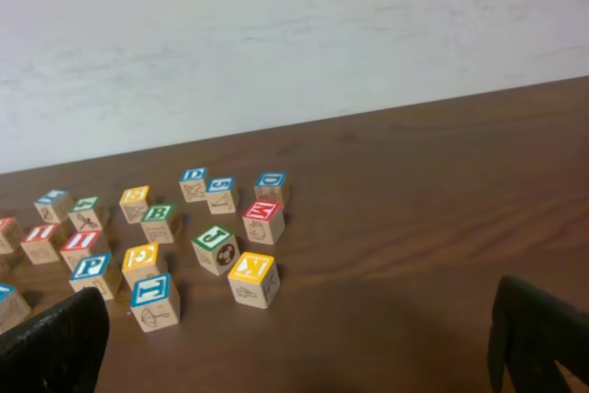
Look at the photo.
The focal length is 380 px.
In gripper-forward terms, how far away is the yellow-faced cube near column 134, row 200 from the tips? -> 30.8 cm.
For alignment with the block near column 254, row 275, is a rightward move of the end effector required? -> No.
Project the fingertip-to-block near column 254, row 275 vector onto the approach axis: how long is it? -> 17.0 cm.
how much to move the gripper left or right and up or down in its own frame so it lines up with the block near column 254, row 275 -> 3.0 cm to the left, 12.3 cm down.
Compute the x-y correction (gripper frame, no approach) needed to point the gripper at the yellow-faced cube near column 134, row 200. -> 17.9 cm to the left, 12.9 cm down.
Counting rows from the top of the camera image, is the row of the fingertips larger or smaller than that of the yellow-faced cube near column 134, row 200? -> Larger.
